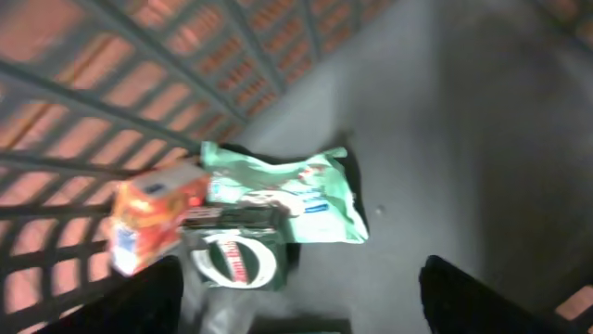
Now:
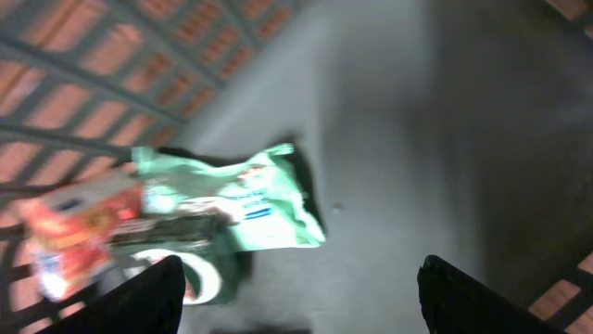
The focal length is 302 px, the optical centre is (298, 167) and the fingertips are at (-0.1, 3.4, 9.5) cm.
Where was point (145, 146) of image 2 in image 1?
[212, 141]
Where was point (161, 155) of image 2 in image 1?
[224, 150]
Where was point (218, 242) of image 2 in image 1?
[278, 232]
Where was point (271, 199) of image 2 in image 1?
[328, 197]
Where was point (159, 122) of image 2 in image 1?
[228, 121]
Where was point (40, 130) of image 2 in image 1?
[143, 121]
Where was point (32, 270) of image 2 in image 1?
[107, 246]
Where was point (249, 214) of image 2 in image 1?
[308, 208]
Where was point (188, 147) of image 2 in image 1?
[246, 145]
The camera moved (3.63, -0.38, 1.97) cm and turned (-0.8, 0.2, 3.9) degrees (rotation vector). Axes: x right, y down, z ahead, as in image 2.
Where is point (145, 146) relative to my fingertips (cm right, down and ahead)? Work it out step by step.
Same point in image 1: (212, 141)
Lens distortion: small
Without the rotation = (212, 141) rotated by (0.8, -0.2, -3.9) degrees = (209, 143)
Parallax in x = 209 - 145 = 64 px
Pixels from centre = 209 - 298 = -89 px
Depth = (focal length · move right - pixels from centre · move ahead) / parallax = (302 · 3.63 - (-89) · 1.97) / 64 = (1096.26 - (-175.33)) / 64 = 1271.59 / 64 = 19.9 cm
Right of the camera = (x - centre x) · depth / focal length = (145 - 298) · 19.9 / 302 = -10.1 cm
Down from the camera = (y - centre y) · depth / focal length = (146 - 167) · 19.9 / 302 = -1.4 cm
Offset = (right, down, depth) - fingertips = (-10.1, -1.4, 19.9) - (-0.1, 3.4, 9.5) = (-10.0, -4.8, 10.4) cm
Between the fingers? no
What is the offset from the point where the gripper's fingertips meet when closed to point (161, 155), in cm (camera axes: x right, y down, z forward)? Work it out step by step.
Same point in image 1: (224, 150)
Lens distortion: small
Without the rotation = (224, 150) rotated by (0.8, -0.2, -3.9) degrees = (222, 151)
Parallax in x = 222 - 161 = 61 px
Pixels from centre = 222 - 298 = -76 px
Depth = (focal length · move right - pixels from centre · move ahead) / parallax = (302 · 3.63 - (-76) · 1.97) / 61 = (1096.26 - (-149.72)) / 61 = 1245.98 / 61 = 20.4 cm
Right of the camera = (x - centre x) · depth / focal length = (161 - 298) · 20.4 / 302 = -9.3 cm
Down from the camera = (y - centre y) · depth / focal length = (155 - 167) · 20.4 / 302 = -0.8 cm
Offset = (right, down, depth) - fingertips = (-9.3, -0.8, 20.4) - (-0.1, 3.4, 9.5) = (-9.2, -4.2, 10.9) cm
Between the fingers? no
